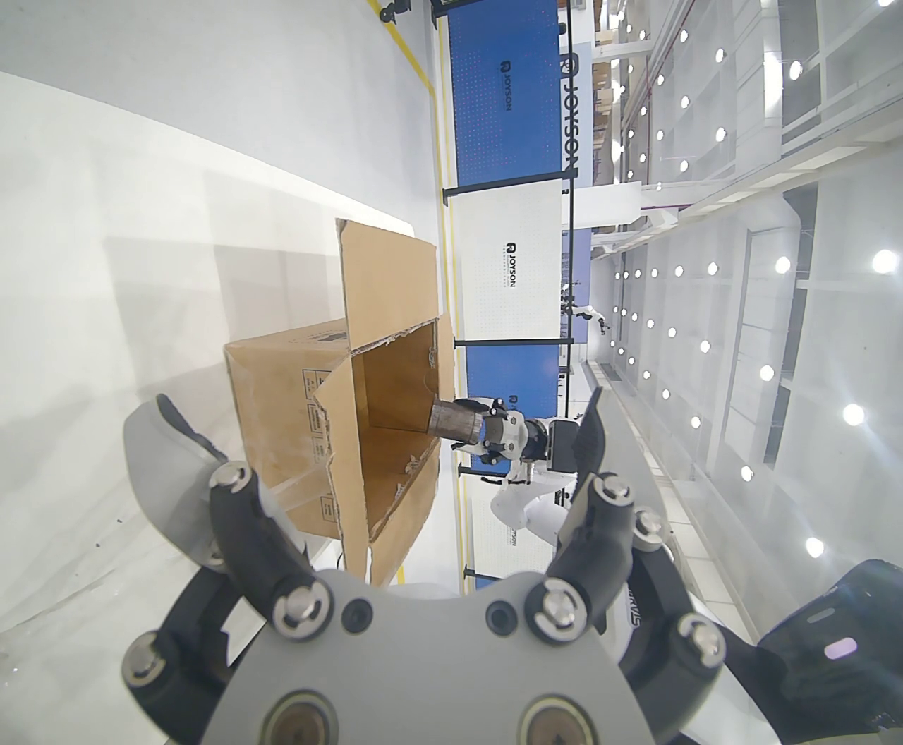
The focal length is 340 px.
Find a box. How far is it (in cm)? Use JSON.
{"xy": [334, 402], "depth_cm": 31.1}
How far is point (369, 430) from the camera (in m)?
0.678
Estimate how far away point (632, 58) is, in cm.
507.7
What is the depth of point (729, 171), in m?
4.103
